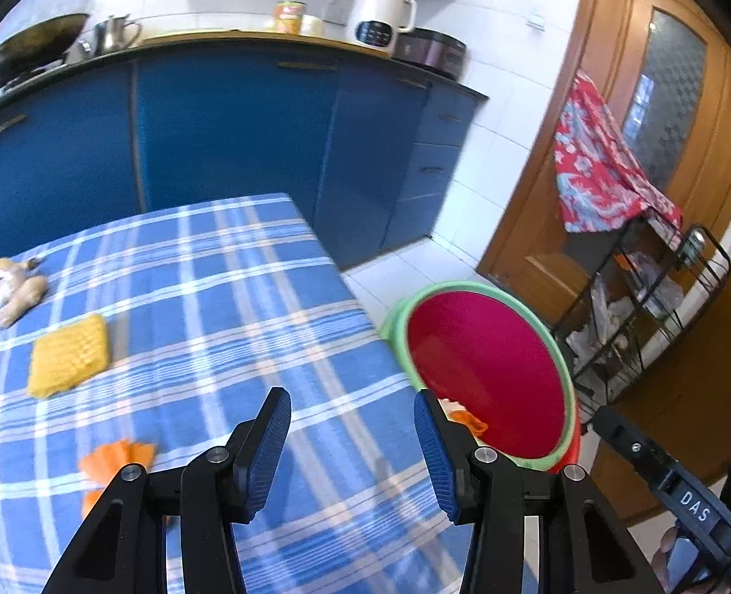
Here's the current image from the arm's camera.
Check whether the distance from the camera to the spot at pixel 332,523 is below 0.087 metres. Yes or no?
no

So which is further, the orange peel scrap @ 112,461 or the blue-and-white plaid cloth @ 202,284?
the blue-and-white plaid cloth

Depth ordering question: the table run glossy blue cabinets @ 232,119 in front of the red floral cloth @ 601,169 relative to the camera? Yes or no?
yes

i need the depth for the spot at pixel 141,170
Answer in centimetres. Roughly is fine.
Maybe 43 centimetres.

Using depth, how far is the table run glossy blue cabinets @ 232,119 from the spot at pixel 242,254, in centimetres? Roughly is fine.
Around 41 centimetres, point to point.

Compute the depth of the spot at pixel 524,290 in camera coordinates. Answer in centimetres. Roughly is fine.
Its depth is about 128 centimetres.

